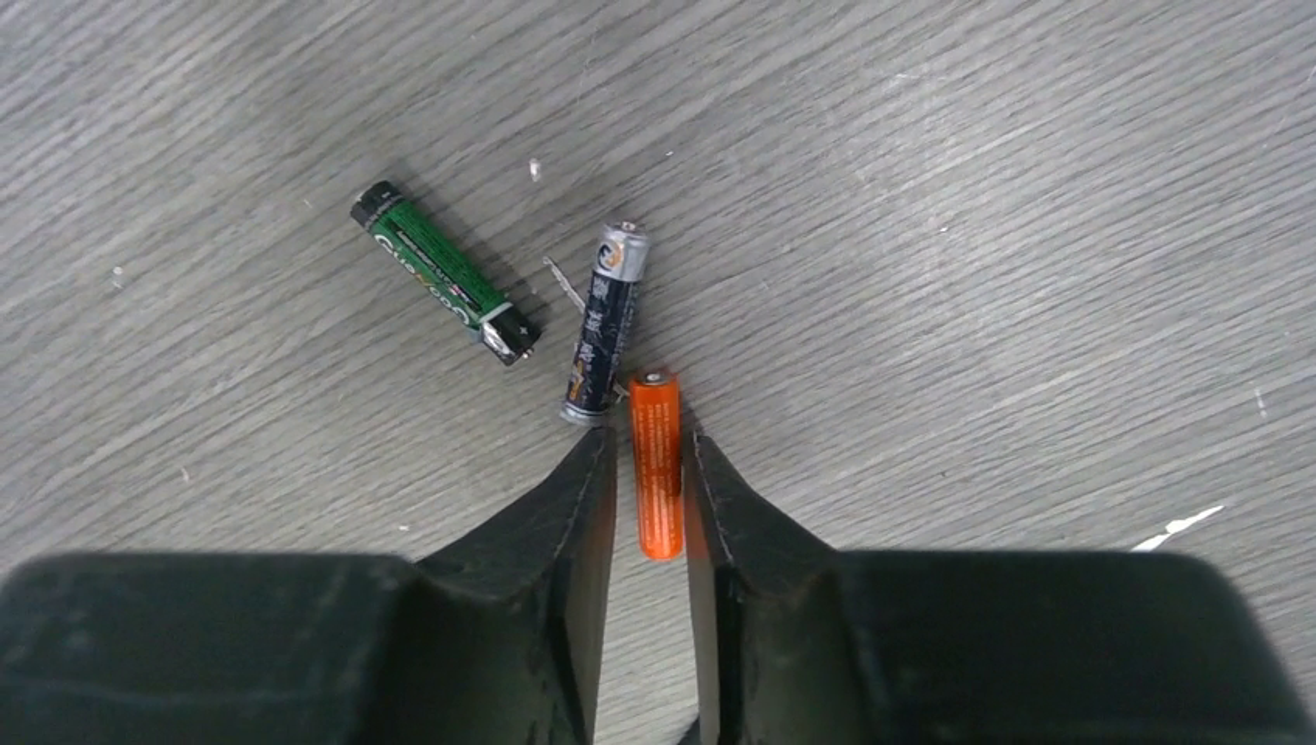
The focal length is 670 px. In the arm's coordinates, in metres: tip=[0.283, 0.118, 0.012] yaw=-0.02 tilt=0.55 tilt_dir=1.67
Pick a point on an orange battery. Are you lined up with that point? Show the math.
Orange battery: pixel (655, 481)
Going straight down, the gripper lands at: (648, 450)
Error right in the picture ≈ 0.002 m
Error up in the picture ≈ -0.005 m
Picture right, in the arm's axes = (cos(yaw), sin(yaw)) = (cos(-0.02), sin(-0.02)) = (1.000, -0.020)
Picture up, in the arm's axes = (-sin(yaw), cos(yaw)) = (0.020, 1.000)
Move = error right * picture right + error up * picture up = 0.002 * (1.000, -0.020) + (-0.005) * (0.020, 1.000) = (0.002, -0.005) m
New position = tip + move = (0.283, 0.118) + (0.002, -0.005) = (0.285, 0.113) m
Length of the move = sqrt(0.002^2 + (-0.005)^2) = 0.005 m
Lined up (within 0.02 m)? 0.005 < 0.02, so yes
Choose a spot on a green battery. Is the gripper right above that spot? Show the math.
Green battery: pixel (443, 272)
Going straight down, the gripper lands at: (648, 450)
Error right in the picture ≈ -0.040 m
Error up in the picture ≈ 0.041 m
Picture right, in the arm's axes = (cos(yaw), sin(yaw)) = (cos(-0.02), sin(-0.02)) = (1.000, -0.020)
Picture up, in the arm's axes = (-sin(yaw), cos(yaw)) = (0.020, 1.000)
Move = error right * picture right + error up * picture up = -0.040 * (1.000, -0.020) + 0.041 * (0.020, 1.000) = (-0.039, 0.042) m
New position = tip + move = (0.283, 0.118) + (-0.039, 0.042) = (0.244, 0.160) m
Length of the move = sqrt((-0.039)^2 + 0.042^2) = 0.057 m
Lined up (within 0.02 m)? 0.057 >= 0.02, so no
